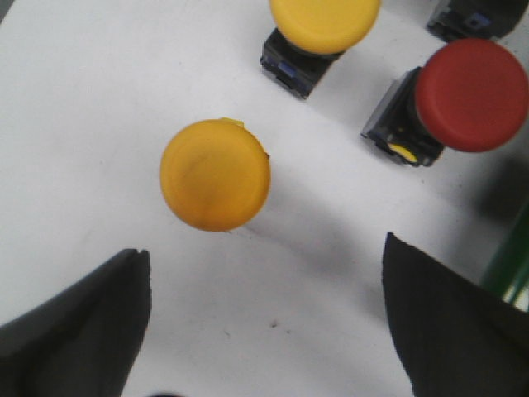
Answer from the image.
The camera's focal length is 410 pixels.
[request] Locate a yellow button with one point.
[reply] <214, 175>
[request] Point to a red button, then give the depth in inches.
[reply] <472, 93>, 5.5 inches
